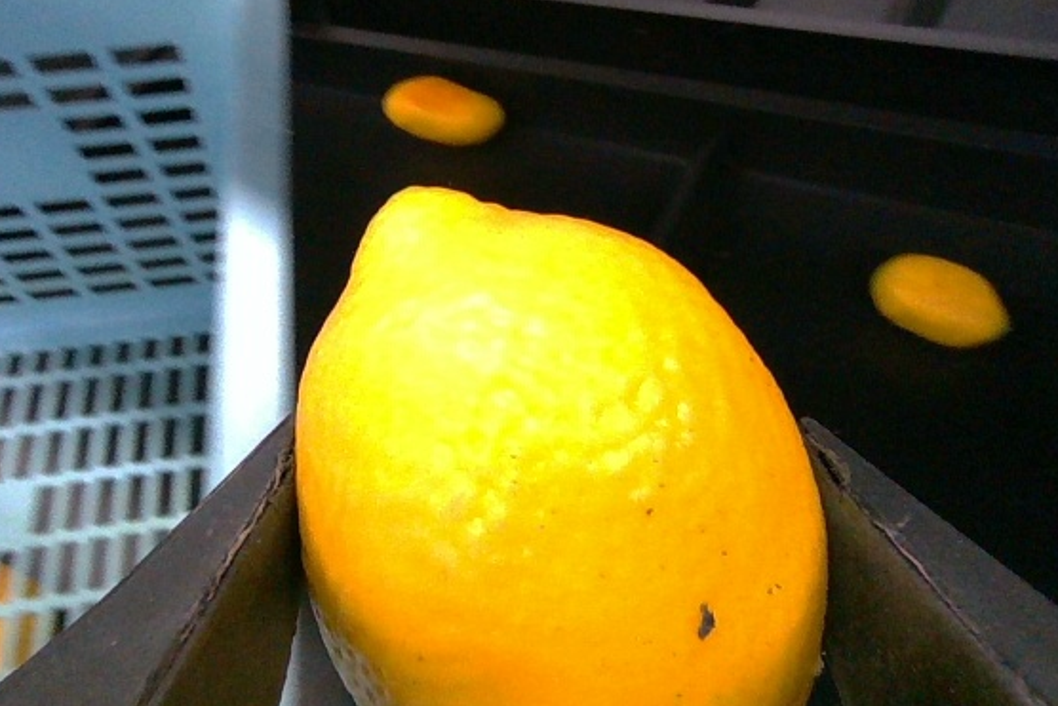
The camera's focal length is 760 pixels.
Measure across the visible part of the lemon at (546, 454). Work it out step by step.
Actual size ≈ 5.5 cm
Opposite edges: (297, 454), (805, 454)
Size in pixels = 805 - 297 = 508 px
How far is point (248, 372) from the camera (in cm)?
18.8
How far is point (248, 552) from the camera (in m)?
0.070
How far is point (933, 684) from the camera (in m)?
0.069
